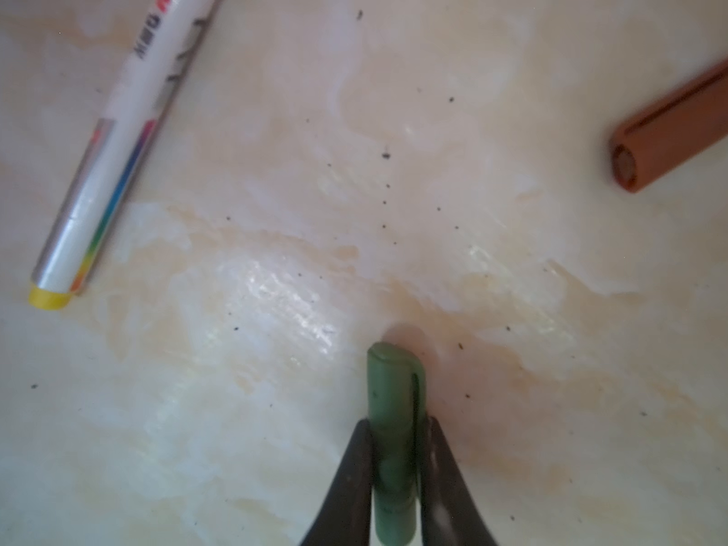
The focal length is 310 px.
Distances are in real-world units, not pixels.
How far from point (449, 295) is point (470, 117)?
0.045m

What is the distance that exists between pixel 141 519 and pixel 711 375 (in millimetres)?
195

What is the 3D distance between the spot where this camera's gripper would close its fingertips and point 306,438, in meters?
0.030

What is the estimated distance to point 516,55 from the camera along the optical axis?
6.9cm

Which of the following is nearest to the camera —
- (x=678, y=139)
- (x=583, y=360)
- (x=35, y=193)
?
(x=678, y=139)

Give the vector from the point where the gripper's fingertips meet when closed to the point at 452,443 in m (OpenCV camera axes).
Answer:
(0.019, 0.004, 0.001)

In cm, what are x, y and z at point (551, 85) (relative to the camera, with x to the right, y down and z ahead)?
(4.7, -4.4, 6.9)

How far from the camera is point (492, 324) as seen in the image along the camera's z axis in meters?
0.086

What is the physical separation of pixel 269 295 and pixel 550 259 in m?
0.082

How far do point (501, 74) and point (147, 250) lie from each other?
111mm

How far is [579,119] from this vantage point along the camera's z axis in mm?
70

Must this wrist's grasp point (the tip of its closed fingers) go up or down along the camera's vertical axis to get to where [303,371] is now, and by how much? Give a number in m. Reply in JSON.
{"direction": "up", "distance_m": 0.017}

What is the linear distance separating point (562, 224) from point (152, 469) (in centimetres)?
15.5

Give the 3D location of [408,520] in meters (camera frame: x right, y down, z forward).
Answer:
(0.014, 0.068, 0.091)

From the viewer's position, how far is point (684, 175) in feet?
0.222

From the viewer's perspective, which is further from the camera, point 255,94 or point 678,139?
point 255,94

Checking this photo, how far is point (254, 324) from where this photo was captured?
10.0cm

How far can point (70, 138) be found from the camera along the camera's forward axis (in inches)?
3.83

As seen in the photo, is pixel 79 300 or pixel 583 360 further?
pixel 79 300

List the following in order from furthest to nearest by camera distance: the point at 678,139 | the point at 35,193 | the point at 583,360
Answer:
1. the point at 35,193
2. the point at 583,360
3. the point at 678,139

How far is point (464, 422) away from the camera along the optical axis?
3.72 inches

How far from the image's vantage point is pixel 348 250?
0.089 m

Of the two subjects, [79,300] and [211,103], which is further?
[79,300]

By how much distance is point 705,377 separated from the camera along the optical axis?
0.254 ft

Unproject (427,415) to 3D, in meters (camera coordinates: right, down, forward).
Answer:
(0.020, 0.041, 0.094)

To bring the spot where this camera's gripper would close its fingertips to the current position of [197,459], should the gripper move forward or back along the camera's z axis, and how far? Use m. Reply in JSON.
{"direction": "forward", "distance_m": 0.020}

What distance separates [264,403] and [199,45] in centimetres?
10.0
